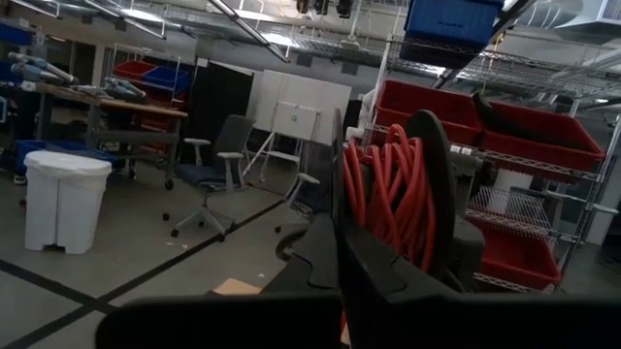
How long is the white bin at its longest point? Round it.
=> It measures roughly 0.6 metres.
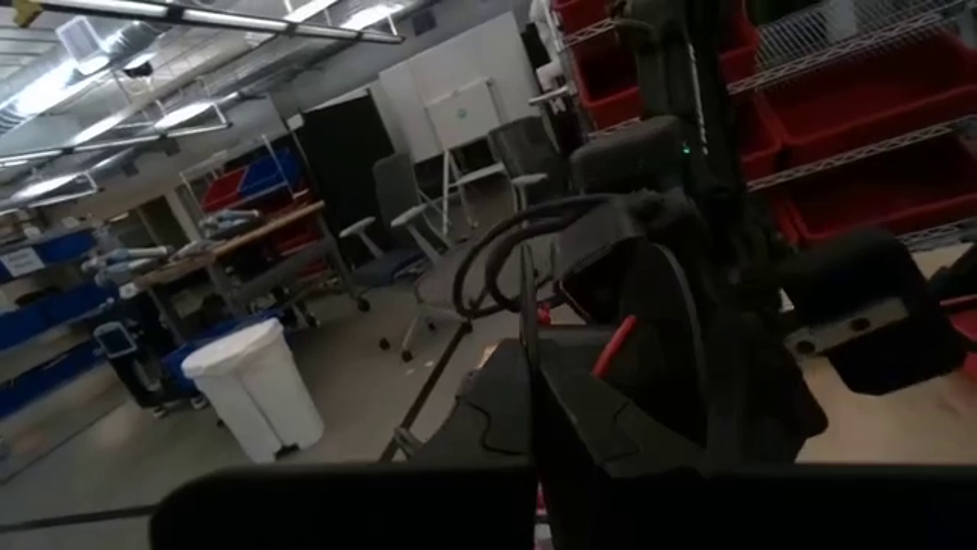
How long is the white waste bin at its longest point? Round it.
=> It measures roughly 0.6 metres.
